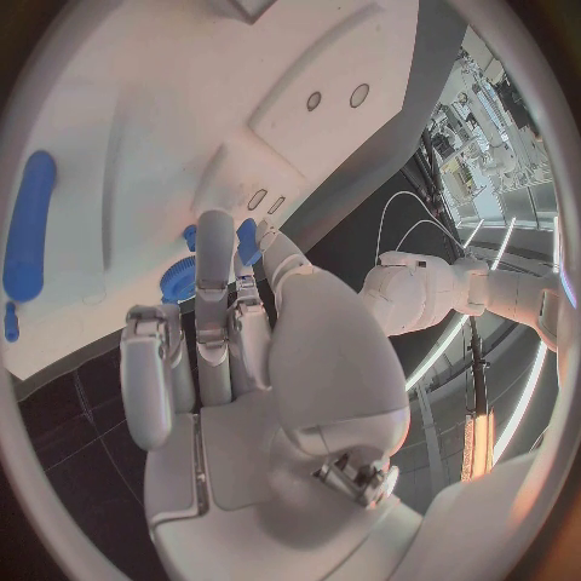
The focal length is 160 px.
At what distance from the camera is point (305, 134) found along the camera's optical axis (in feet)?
0.36

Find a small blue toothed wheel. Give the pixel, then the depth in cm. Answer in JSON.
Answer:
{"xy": [182, 277], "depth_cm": 15.5}

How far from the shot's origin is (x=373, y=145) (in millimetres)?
198

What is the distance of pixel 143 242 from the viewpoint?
94 millimetres

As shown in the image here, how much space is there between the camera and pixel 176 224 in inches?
4.29

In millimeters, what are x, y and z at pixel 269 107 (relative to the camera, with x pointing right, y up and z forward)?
(-10, 89, 75)

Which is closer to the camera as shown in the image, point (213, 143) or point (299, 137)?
point (213, 143)

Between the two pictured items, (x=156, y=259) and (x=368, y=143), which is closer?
(x=156, y=259)

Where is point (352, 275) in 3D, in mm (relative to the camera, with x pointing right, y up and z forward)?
(285, 51, 658)

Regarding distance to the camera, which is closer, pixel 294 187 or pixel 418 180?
pixel 294 187

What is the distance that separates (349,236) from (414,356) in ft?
3.09

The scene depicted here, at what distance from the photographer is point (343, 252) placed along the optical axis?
25.31 inches

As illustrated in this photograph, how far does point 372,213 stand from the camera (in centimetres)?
56.7

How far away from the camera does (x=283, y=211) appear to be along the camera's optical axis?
0.21m

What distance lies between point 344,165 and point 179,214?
0.22 m

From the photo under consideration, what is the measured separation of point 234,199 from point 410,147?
50.2 centimetres

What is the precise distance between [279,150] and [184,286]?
0.479 ft

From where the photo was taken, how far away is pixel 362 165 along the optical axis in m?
0.24
